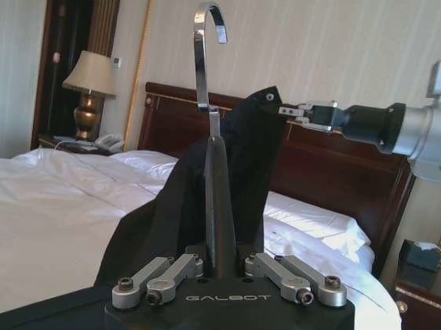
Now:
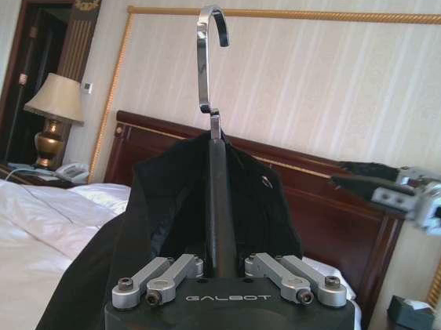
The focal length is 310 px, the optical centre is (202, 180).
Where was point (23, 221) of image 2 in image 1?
[78, 181]
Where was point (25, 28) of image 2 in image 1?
[54, 8]
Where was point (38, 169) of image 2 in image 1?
[79, 141]
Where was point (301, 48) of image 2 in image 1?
[320, 8]
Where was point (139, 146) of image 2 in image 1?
[168, 115]
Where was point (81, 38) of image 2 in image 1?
[107, 13]
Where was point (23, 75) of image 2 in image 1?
[56, 54]
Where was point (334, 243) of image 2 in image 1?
[352, 195]
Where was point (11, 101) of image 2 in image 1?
[48, 79]
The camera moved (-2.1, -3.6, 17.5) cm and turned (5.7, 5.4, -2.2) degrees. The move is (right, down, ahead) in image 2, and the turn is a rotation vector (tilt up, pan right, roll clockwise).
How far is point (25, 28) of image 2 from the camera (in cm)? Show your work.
In image 1: (54, 8)
Lens distortion: small
Corrected for the turn = (54, 8) rotated by (-5.7, -5.4, 2.2) degrees = (31, 33)
Shift in x = 31 - 25 = 6 px, too small to triangulate
Depth by eye ≈ 314.3 cm
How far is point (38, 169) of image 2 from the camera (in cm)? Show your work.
In image 1: (79, 141)
Lens distortion: small
Corrected for the turn = (79, 141) rotated by (-5.7, -5.4, 2.2) degrees = (46, 166)
Shift in x = 46 - 38 = 8 px, too small to triangulate
Depth by eye ≈ 228.8 cm
